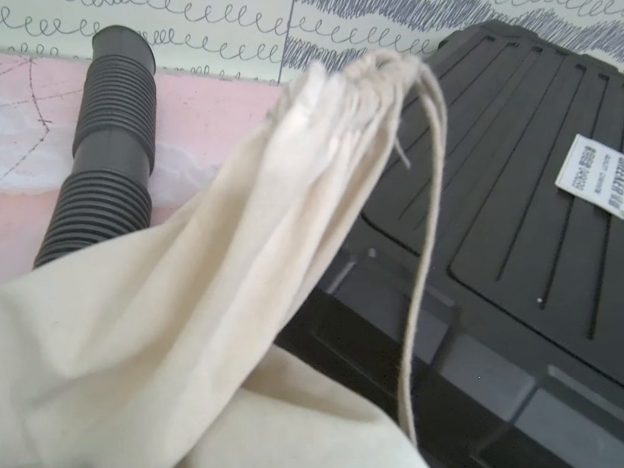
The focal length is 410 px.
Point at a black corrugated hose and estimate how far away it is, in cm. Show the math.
Position in the image: (114, 146)
Opposite edges: (73, 145), (153, 166)
Size in the image = sqrt((153 - 73)^2 + (166 - 145)^2) = 83 px
Real size: about 4.3 cm
Distance from the camera = focal length * real size / size in the image = 410 * 4.3 / 83 = 21.2 cm
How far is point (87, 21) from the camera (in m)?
0.367
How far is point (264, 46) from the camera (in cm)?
39.6
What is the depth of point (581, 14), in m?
0.402
